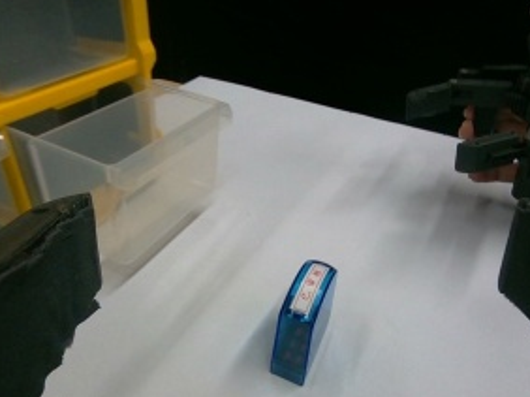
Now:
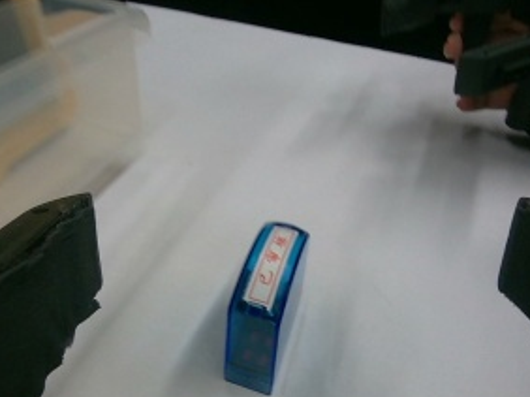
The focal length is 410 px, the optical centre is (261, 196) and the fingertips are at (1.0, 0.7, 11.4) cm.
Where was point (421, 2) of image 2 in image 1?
[439, 96]
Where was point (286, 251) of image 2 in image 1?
[320, 280]
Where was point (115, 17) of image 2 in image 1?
[208, 109]
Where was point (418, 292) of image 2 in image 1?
[422, 325]
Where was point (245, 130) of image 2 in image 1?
[293, 189]
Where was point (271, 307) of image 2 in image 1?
[308, 315]
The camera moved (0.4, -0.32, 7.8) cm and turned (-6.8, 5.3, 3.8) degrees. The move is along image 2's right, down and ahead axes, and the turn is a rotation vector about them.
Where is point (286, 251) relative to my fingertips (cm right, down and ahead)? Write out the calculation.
In image 1: (320, 280)
Lens distortion: small
Without the rotation = (320, 280) rotated by (6.8, -5.3, -3.8) degrees = (285, 227)
Disparity in y = 227 - 251 = -24 px
Pixels from centre = 227 - 196 = 31 px
Depth = (focal length * move down - pixels from centre * move ahead) / disparity = (410 * (-0.32) - 31 * 7.8) / (-24) = (-131.2 - 241.8) / (-24) = -373 / (-24) = 15.5 cm
Right of the camera = (x - centre x) * depth / focal length = (286 - 261) * 15.5 / 410 = 0.9 cm
Down from the camera = (y - centre y) * depth / focal length = (251 - 196) * 15.5 / 410 = 2.1 cm
From the fingertips = (right, down, depth) - fingertips = (0.9, 2.1, 15.5) - (1.0, 0.7, 11.4) = (-0.1, 1.4, 4.1) cm
Between the fingers? no
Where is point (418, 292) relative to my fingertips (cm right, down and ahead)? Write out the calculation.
In image 1: (422, 325)
Lens distortion: small
Without the rotation = (422, 325) rotated by (6.8, -5.3, -3.8) degrees = (382, 261)
Disparity in x = 382 - 418 = -36 px
Pixels from centre = 382 - 261 = 121 px
Depth = (focal length * move right - pixels from centre * move ahead) / disparity = (410 * 0.4 - 121 * 7.8) / (-36) = (164 - 943.8) / (-36) = -779.8 / (-36) = 21.7 cm
Right of the camera = (x - centre x) * depth / focal length = (418 - 261) * 21.7 / 410 = 8.3 cm
Down from the camera = (y - centre y) * depth / focal length = (292 - 196) * 21.7 / 410 = 5.1 cm
From the fingertips = (right, down, depth) - fingertips = (8.3, 5.1, 21.7) - (1.0, 0.7, 11.4) = (7.3, 4.4, 10.3) cm
Between the fingers? no
